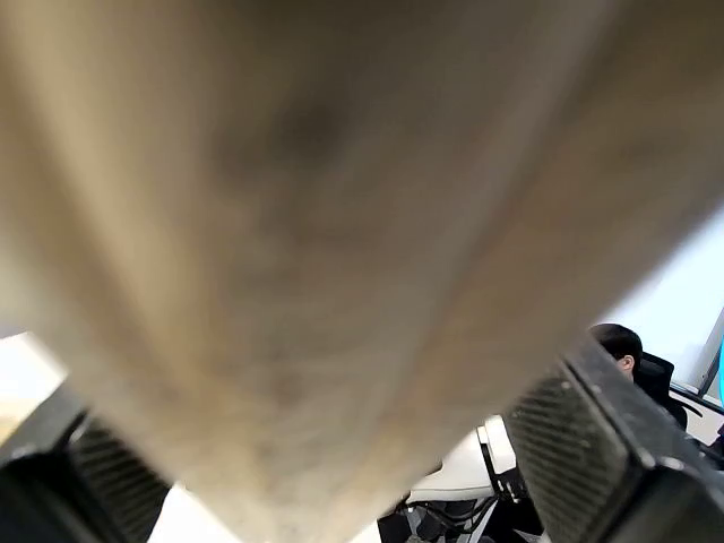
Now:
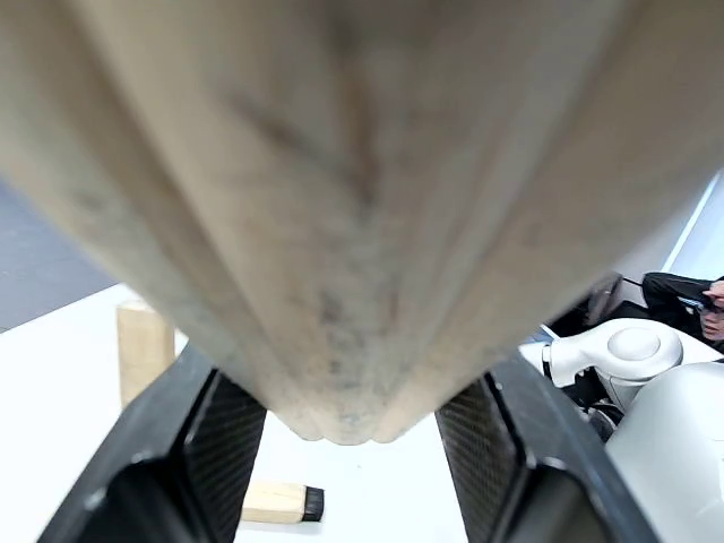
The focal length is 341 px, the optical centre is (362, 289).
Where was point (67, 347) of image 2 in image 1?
out of view
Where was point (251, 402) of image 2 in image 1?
on the gripper
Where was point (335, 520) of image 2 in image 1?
out of view
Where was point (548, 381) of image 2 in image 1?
on the gripper
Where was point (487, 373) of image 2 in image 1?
on the gripper
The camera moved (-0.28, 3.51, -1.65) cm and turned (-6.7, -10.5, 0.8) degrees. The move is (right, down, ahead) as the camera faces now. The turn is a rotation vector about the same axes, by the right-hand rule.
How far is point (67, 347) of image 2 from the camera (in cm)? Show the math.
Same point in image 1: out of view, so can't triangulate
Depth by eye ~ 51.0 cm
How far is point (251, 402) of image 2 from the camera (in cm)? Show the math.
Same point in image 1: it moves with the camera, so can't triangulate
Depth by eye ~ 7.3 cm
